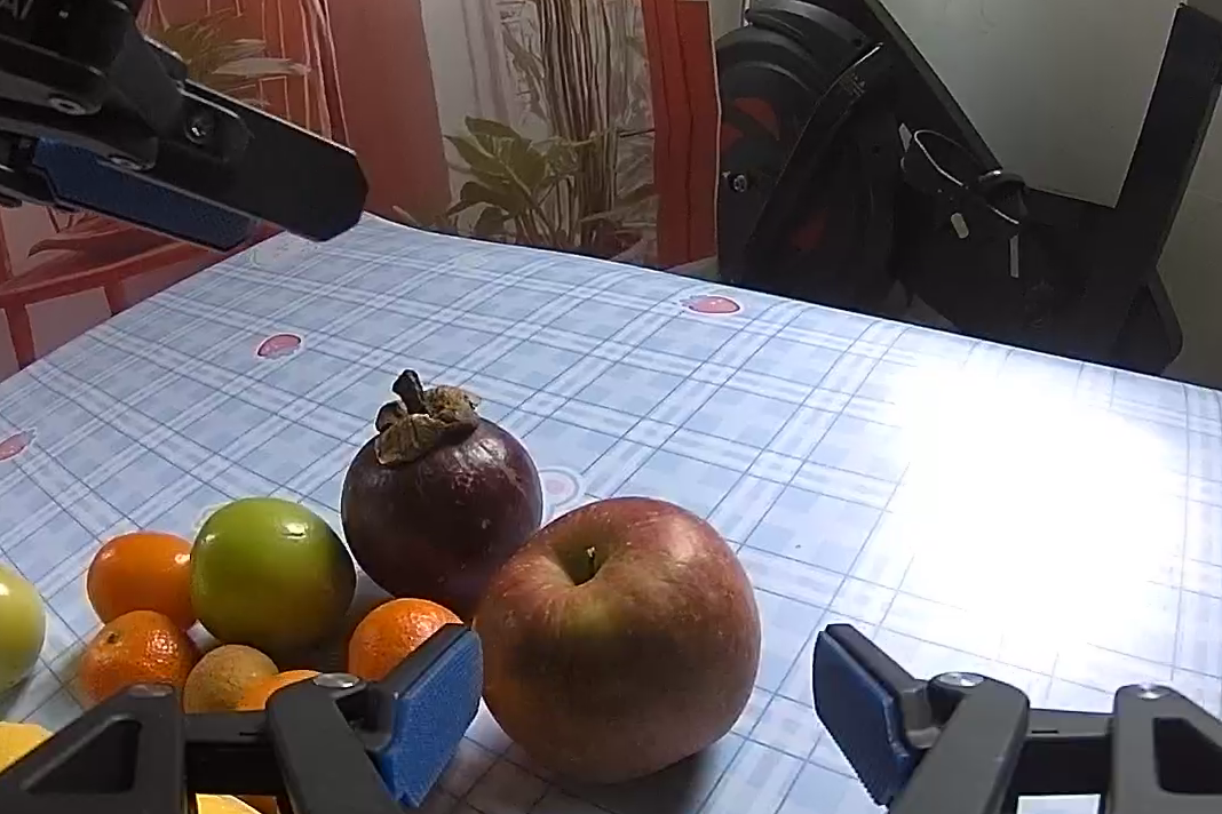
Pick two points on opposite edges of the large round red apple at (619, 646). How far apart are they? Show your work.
Actual span ≈ 6.3 cm
Opposite edges: (560, 518), (673, 762)
Apparent span = √((673 − 560)² + (762 − 518)²) = 269 px
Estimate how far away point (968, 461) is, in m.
0.297
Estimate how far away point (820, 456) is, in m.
0.307
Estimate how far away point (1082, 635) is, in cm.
21.9
